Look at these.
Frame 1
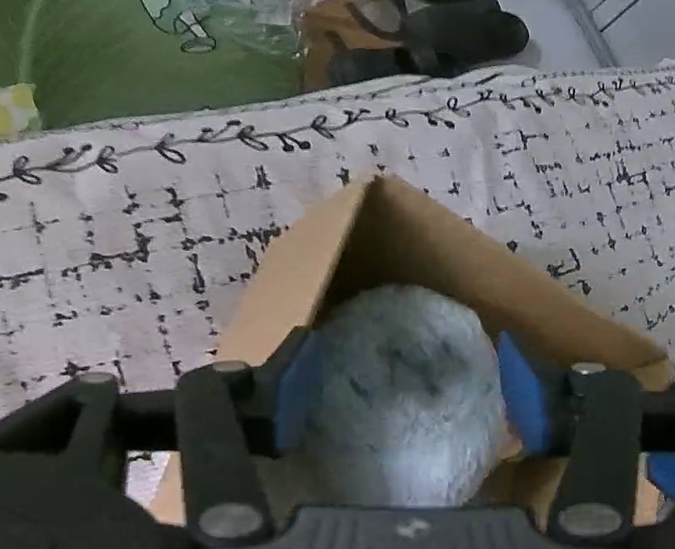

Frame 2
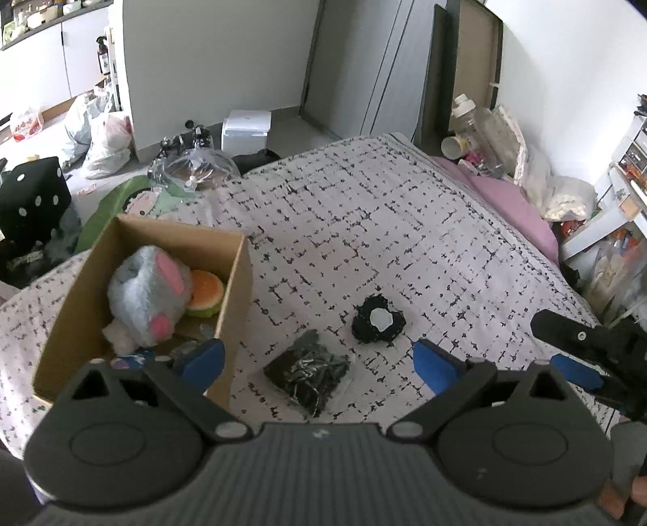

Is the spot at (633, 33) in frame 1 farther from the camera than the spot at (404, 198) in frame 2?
Yes.
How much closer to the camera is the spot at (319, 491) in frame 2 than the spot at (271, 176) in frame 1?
242 millimeters.
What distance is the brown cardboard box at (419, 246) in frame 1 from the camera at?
222 millimeters.
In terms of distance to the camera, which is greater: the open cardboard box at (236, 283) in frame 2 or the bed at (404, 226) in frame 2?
The bed.
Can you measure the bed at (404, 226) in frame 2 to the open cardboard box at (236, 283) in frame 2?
287 millimeters.
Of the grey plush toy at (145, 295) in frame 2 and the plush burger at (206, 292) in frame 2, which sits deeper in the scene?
The plush burger.
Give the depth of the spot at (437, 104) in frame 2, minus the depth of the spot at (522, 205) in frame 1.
273 millimeters.
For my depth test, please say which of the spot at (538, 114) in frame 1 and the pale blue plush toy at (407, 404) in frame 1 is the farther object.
The spot at (538, 114) in frame 1.
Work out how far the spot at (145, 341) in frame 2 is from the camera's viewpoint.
232 millimeters.
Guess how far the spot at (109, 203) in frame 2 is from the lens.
941 millimeters.
